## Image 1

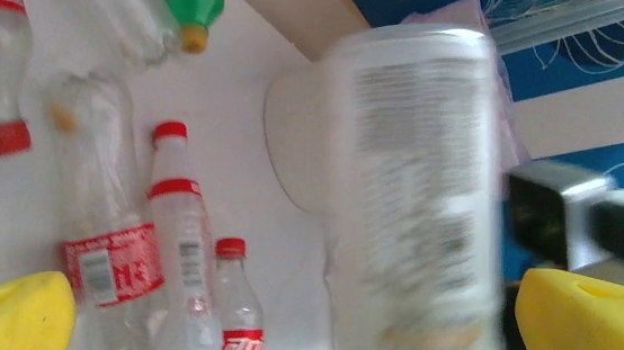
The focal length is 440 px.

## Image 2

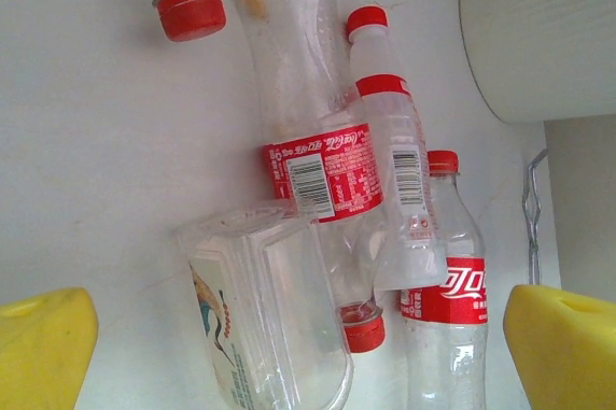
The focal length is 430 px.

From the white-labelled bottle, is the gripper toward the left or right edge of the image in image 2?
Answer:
left
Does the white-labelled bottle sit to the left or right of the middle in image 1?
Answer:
left
